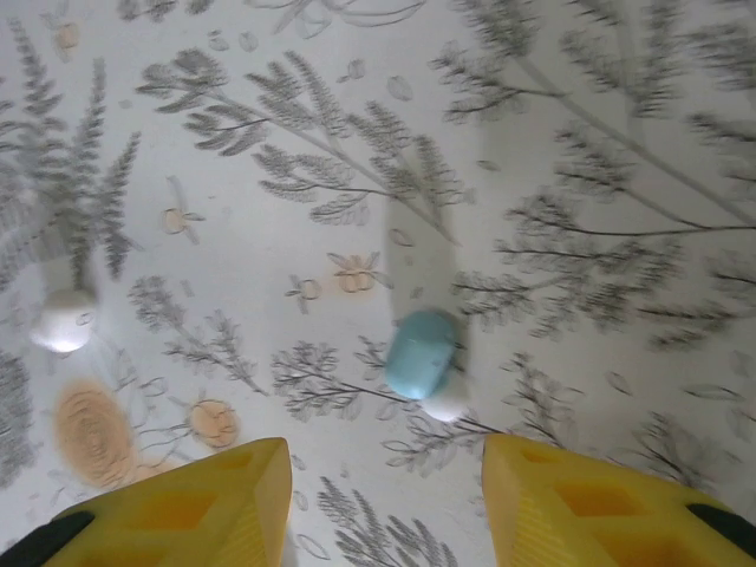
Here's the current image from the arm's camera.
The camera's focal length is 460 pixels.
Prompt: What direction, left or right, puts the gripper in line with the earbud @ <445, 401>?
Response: Right.

